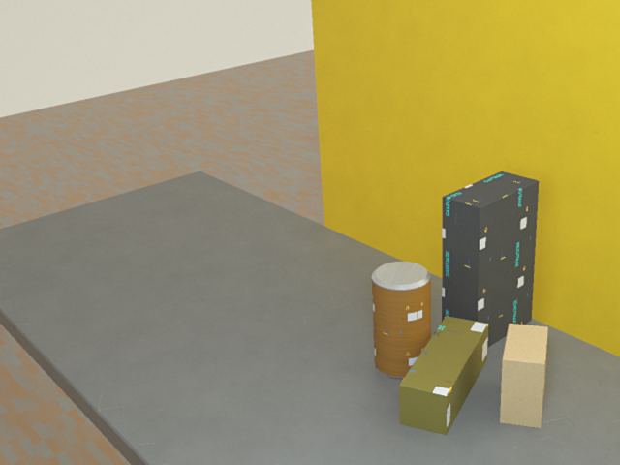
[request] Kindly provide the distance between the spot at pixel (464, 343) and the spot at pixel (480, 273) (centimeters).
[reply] 8.3 cm.
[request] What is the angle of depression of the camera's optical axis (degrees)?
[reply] 24 degrees.
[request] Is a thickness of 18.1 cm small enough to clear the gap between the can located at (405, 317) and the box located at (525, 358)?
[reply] No.
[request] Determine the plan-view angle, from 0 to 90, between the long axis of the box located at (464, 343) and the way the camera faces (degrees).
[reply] 28 degrees.
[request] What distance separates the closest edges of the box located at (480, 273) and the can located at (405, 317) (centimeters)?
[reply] 4.3 cm.
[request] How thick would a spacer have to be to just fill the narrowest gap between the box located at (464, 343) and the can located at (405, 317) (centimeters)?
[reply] 0.4 cm.
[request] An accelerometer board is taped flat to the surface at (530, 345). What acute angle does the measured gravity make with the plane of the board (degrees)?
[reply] 90 degrees.
